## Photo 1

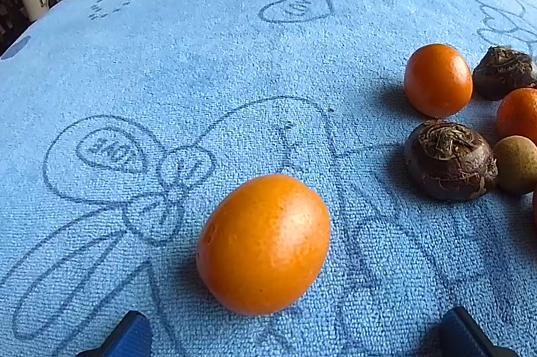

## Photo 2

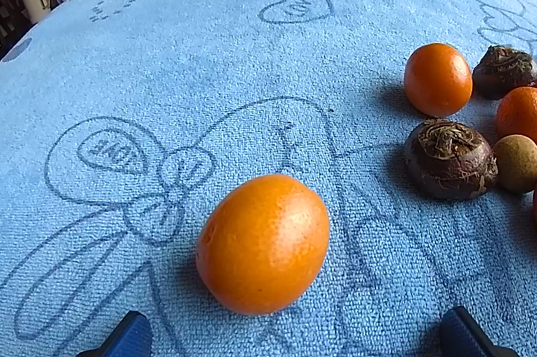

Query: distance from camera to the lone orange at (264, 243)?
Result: 0.092 meters
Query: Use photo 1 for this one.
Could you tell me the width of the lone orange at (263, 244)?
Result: 0.035 meters
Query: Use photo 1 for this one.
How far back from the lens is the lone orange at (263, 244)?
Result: 0.091 meters
